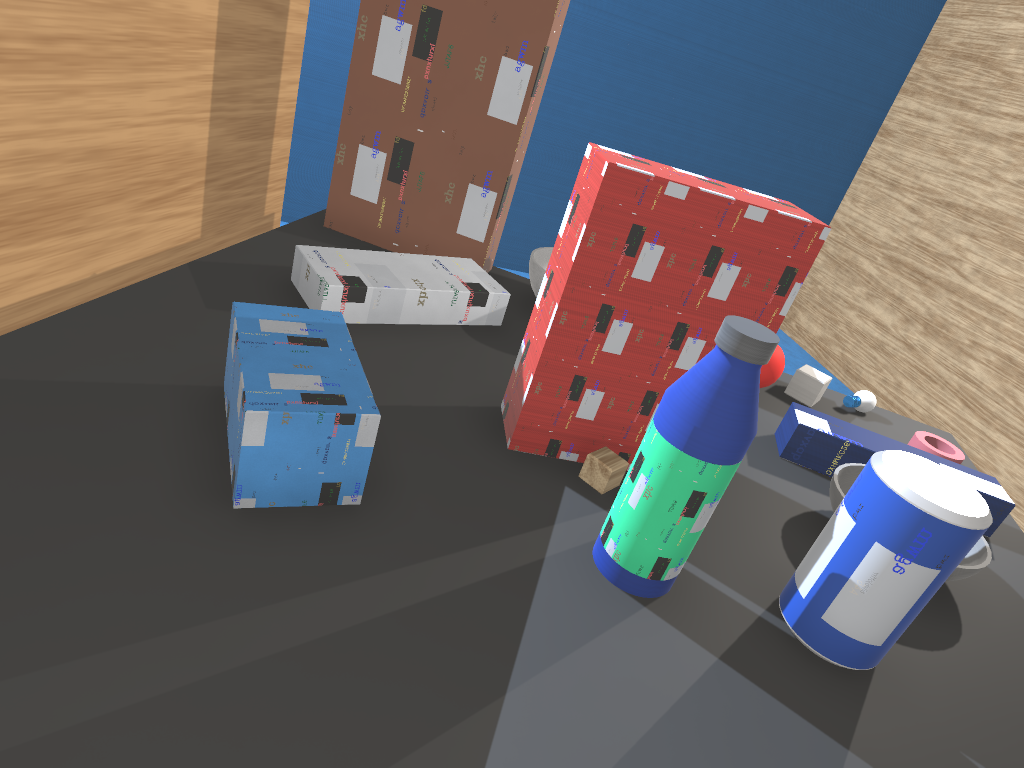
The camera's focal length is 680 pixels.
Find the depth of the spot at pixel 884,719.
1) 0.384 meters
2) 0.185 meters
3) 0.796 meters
1
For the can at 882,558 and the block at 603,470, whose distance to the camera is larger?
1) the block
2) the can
1
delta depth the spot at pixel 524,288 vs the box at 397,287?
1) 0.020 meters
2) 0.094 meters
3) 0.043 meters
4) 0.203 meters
4
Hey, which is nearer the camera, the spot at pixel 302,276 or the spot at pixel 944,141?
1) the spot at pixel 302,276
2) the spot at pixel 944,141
1
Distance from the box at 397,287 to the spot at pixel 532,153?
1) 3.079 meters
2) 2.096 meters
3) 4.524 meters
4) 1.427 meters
1
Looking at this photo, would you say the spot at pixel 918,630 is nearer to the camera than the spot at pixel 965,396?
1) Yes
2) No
1
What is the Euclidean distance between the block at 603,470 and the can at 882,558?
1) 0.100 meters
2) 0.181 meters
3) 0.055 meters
2
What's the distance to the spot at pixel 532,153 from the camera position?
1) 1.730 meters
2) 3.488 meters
2
